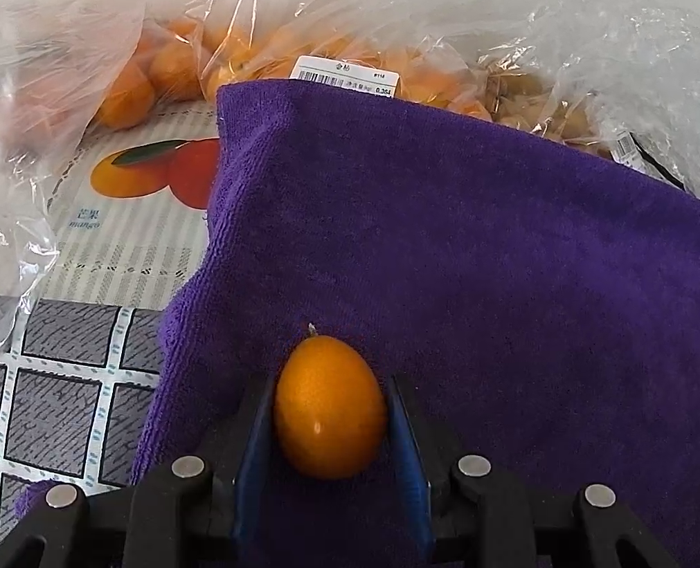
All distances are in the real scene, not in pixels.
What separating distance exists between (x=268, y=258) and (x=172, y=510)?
8.7 cm

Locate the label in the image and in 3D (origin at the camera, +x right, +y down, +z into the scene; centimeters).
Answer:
(345, 75), at (-0.1, -10.7, 20.2)

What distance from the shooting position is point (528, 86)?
0.732ft

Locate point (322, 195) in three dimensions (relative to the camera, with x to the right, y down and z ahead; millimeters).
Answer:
(-10, -34, 163)

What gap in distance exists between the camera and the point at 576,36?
0.218 meters

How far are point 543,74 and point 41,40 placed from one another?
29.0 cm

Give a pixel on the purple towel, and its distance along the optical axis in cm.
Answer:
[476, 247], 17.8 cm

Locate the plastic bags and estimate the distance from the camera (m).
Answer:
(337, 25), 0.211 m

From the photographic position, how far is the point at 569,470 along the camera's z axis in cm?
12.7

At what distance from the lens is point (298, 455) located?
103mm

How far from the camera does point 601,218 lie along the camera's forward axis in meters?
0.194

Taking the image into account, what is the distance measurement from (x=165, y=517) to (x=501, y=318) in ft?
0.451

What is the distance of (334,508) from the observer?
0.111 metres

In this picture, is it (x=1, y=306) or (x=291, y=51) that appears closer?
(x=1, y=306)

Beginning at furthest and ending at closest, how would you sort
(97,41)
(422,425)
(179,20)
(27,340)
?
(179,20), (97,41), (27,340), (422,425)

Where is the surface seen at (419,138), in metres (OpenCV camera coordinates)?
(0.031, -0.064, 0.178)

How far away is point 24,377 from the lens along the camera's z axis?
4.59 inches

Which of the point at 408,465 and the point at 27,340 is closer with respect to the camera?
the point at 408,465

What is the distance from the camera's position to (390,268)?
164 mm

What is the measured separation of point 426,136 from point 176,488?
0.165m
